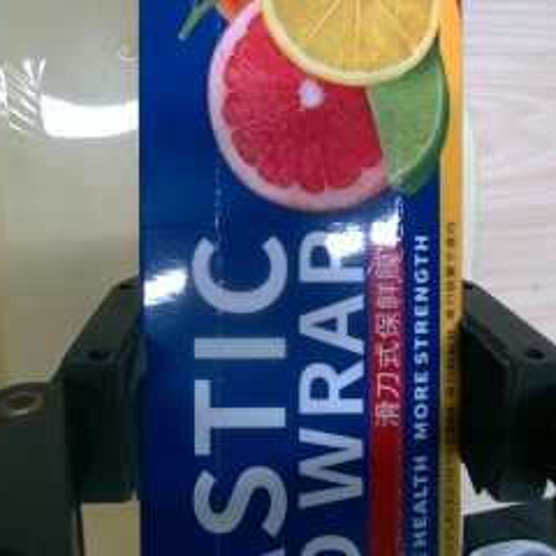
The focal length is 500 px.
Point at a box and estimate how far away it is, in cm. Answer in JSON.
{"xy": [300, 135], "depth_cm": 8.4}
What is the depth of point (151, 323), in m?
0.084
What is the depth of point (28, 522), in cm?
4.9
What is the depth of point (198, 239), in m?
0.084
